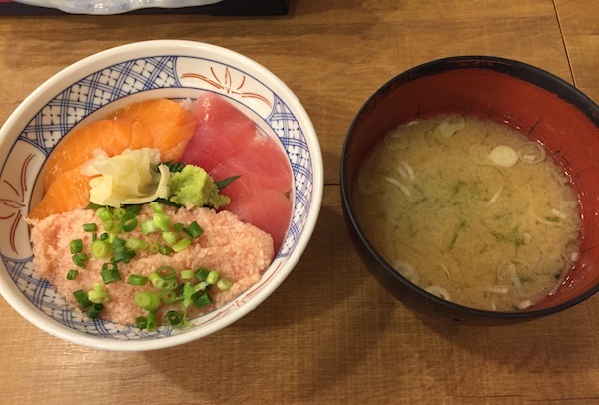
distance camera to the minced tuna at pixel (204, 251) ... 33cm
the wasabi at pixel (195, 189) to the minced tuna at pixel (204, 251) dist ... 3cm
depth at the wasabi at pixel (195, 189) ... 35cm
camera-to-spot at pixel (381, 177) distance ... 36cm
the spot at pixel (547, 202) camera depth ... 36cm
the spot at pixel (482, 140) distance to camera ... 37cm
